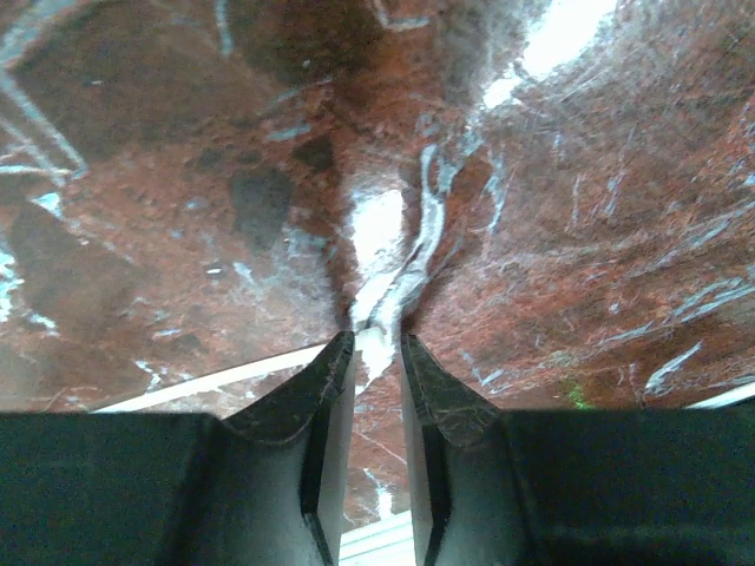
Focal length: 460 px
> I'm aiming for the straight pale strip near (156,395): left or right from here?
Left.
